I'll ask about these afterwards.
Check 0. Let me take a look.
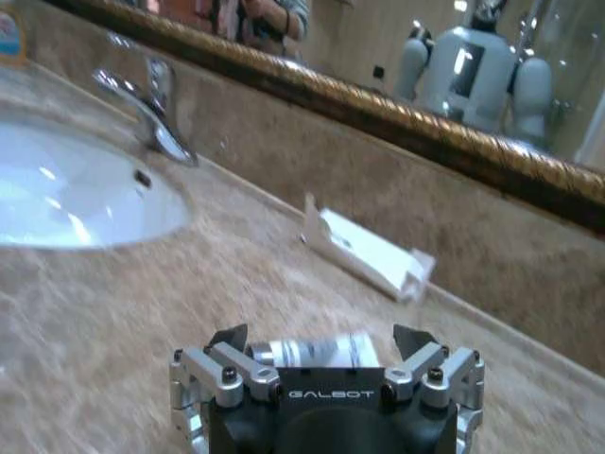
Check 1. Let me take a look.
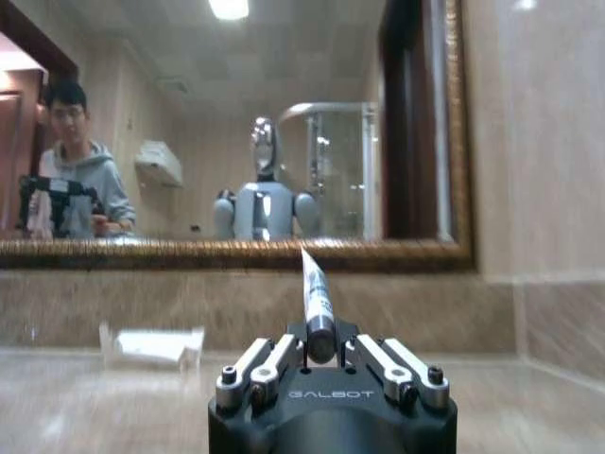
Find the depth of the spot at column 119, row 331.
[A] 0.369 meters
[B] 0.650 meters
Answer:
B
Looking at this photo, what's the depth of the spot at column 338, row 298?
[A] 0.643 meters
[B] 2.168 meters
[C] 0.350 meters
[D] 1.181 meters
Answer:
A
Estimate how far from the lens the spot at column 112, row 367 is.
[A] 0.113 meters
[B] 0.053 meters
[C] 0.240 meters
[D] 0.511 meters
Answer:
D
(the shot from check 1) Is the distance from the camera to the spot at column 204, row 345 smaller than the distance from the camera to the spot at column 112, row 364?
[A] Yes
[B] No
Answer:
B
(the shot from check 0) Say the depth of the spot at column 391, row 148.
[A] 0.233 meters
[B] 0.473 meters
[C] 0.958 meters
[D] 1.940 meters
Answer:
B
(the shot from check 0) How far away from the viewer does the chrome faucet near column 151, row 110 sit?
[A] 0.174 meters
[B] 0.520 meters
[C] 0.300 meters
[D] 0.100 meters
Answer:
B
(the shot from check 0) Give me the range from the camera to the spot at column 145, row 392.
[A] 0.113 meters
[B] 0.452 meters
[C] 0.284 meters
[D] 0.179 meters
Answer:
D
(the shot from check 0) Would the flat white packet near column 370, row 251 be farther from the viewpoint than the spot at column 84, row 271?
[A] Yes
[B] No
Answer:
A
